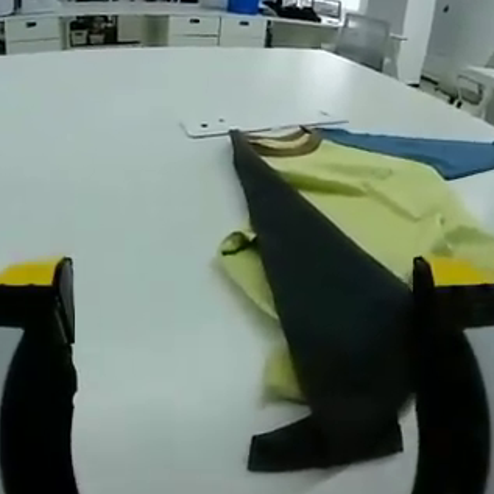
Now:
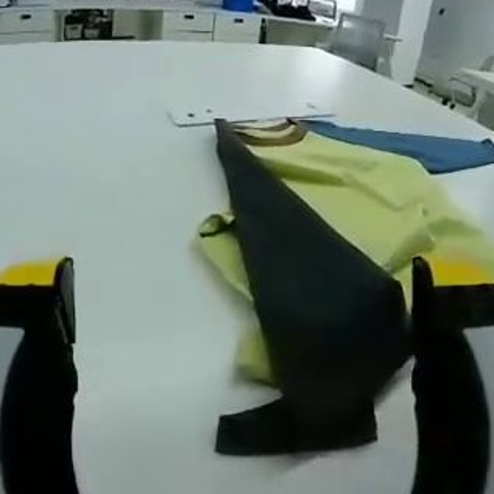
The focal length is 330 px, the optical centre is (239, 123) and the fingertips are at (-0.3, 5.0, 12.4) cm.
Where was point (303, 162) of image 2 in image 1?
[319, 173]
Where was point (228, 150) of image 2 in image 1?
[244, 162]
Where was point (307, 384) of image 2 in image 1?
[335, 399]
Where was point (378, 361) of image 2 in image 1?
[403, 376]
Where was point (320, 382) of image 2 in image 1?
[346, 397]
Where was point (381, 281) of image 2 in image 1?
[400, 293]
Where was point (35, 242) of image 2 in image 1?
[36, 247]
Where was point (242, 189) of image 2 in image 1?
[261, 203]
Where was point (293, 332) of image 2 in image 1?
[318, 349]
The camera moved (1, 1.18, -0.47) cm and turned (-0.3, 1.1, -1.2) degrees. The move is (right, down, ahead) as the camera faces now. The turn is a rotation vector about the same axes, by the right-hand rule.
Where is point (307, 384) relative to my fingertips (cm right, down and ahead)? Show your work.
Match in image 1: (335, 399)
Lens distortion: too large to triangulate
Depth by eye ≈ 13.1 cm
Right of the camera ≈ 3.6 cm
Down from the camera ≈ 13.8 cm
Offset = (right, down, depth) − fingertips = (3.6, 13.8, 13.1) − (-0.3, 5.0, 12.4) = (3.9, 8.8, 0.7) cm
Between the fingers? no
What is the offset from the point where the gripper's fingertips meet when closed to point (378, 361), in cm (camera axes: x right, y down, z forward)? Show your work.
Match in image 1: (403, 376)
Lens distortion: too large to triangulate
Depth by eye ≈ 13.6 cm
Right of the camera ≈ 7.8 cm
Down from the camera ≈ 13.3 cm
Offset = (right, down, depth) − fingertips = (7.8, 13.3, 13.6) − (-0.3, 5.0, 12.4) = (8.1, 8.3, 1.2) cm
Between the fingers? no
